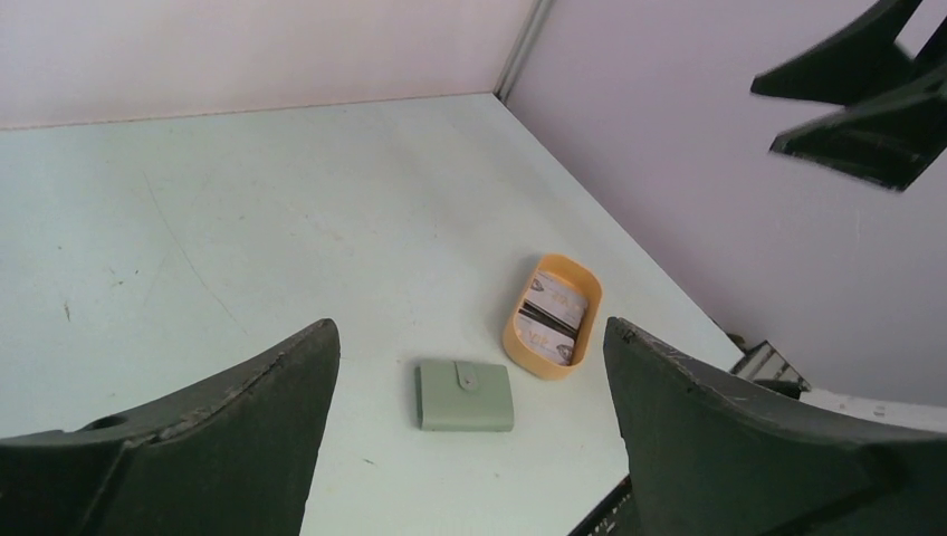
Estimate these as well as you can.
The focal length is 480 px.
[request] Still short of the grey-green wallet located at [465, 396] after the jaws advance 400 mm straight ahead?
[reply] No.
[request] What left-right shift would put the TCP in line with the grey-green wallet located at [465, 396]?
[reply] 10 mm left.
